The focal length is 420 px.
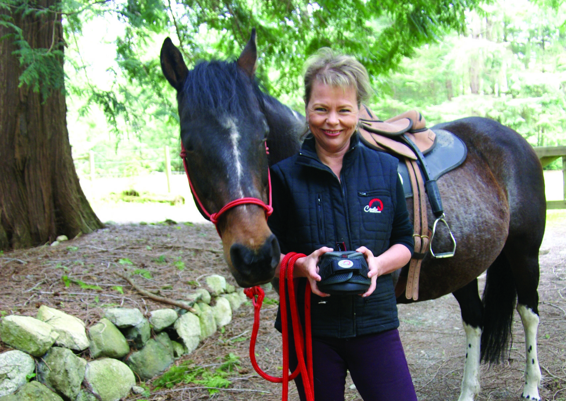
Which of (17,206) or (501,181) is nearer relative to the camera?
(501,181)

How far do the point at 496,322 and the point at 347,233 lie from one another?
2234 millimetres

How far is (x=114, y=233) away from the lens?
18.1 feet

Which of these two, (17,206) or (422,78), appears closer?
(17,206)

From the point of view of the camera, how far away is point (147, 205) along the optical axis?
34.3 ft

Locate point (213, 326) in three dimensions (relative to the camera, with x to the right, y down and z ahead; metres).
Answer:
(-0.66, 1.20, 4.00)

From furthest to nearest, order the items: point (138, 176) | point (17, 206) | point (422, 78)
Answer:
point (422, 78), point (138, 176), point (17, 206)

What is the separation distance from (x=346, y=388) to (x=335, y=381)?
1941 millimetres

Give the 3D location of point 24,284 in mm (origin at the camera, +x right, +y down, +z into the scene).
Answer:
(-2109, 680, 3416)

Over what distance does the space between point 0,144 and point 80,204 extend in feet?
3.76

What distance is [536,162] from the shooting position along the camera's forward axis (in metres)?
2.90

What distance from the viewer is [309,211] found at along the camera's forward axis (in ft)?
4.76

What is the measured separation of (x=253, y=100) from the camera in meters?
1.61

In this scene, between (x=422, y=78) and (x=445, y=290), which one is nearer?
(x=445, y=290)

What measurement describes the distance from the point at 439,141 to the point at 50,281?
3.22m

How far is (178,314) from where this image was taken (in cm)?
364

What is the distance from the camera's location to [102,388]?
8.79ft

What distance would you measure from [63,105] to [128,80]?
1227mm

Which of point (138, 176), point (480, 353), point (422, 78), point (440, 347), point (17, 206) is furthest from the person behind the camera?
point (422, 78)

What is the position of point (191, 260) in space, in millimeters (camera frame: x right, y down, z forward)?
(-1071, 694, 4883)

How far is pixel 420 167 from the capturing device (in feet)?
7.56

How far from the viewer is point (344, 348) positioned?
1.43 m

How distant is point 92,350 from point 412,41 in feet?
15.4
